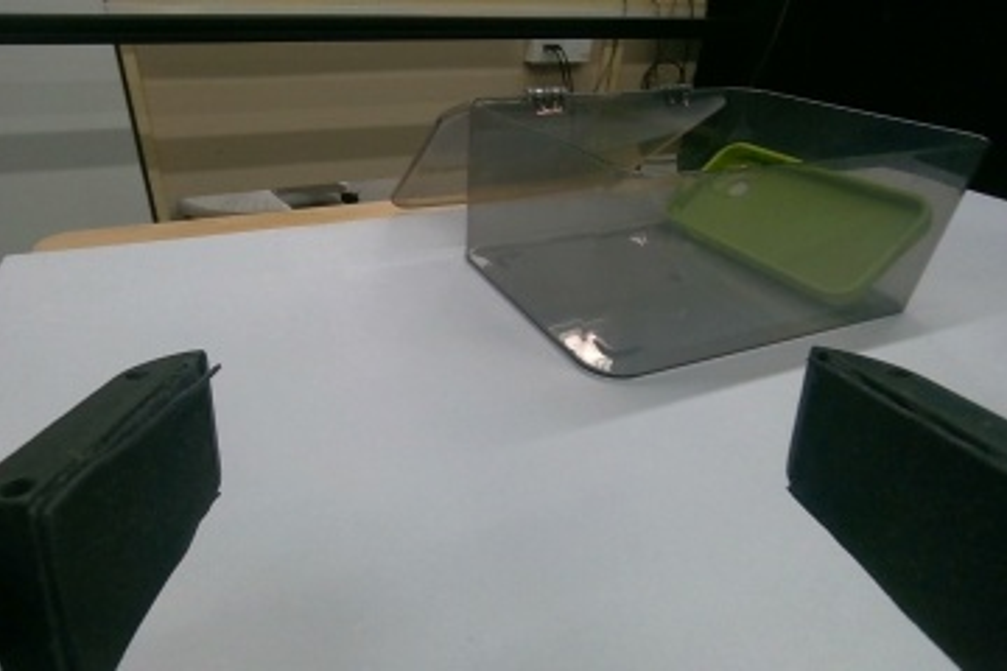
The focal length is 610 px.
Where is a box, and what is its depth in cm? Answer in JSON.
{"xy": [709, 222], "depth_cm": 25.4}
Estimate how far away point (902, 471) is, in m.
0.074
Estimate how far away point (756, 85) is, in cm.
140.0
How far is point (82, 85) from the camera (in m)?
1.176
